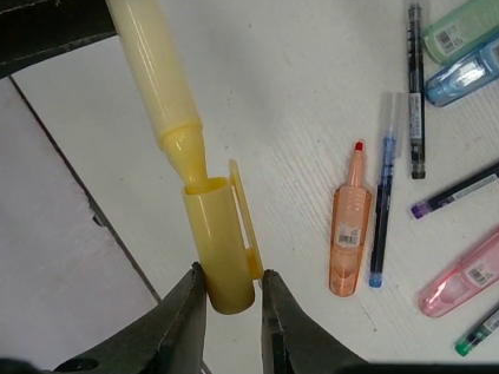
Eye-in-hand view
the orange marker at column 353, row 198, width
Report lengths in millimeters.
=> 25 mm.
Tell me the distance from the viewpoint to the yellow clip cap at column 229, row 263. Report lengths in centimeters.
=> 13.4 cm.
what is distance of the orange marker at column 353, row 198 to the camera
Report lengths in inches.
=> 13.0 in.
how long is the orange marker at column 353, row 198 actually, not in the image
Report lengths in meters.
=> 0.115 m.
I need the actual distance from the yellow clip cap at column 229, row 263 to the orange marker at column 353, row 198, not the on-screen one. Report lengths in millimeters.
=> 213 mm.
